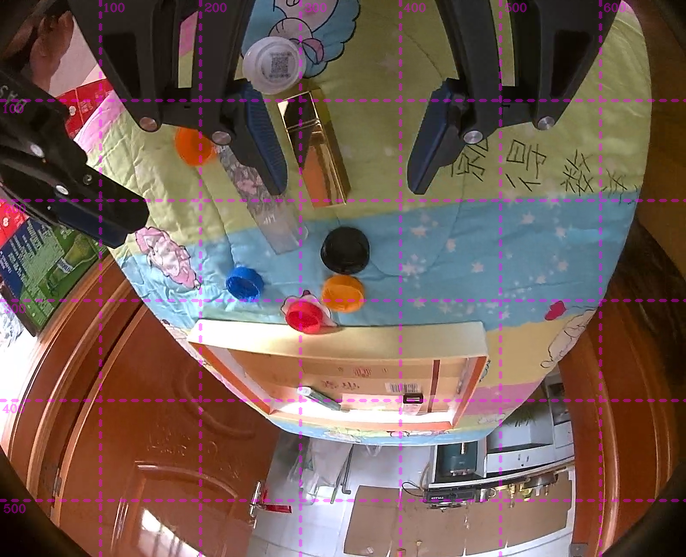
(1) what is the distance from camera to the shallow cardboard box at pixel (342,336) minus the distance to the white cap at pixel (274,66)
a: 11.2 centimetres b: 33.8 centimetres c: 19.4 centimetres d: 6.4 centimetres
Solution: a
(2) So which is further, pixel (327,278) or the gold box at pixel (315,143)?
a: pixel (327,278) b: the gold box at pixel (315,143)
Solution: a
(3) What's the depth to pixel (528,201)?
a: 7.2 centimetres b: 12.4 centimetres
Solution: b
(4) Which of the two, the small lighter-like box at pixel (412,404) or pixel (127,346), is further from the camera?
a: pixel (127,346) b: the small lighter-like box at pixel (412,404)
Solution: a
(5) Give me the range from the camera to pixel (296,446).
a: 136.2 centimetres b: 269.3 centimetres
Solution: a
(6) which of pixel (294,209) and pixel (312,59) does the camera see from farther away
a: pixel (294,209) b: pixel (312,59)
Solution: a
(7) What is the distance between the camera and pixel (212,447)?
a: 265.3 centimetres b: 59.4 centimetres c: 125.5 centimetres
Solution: b
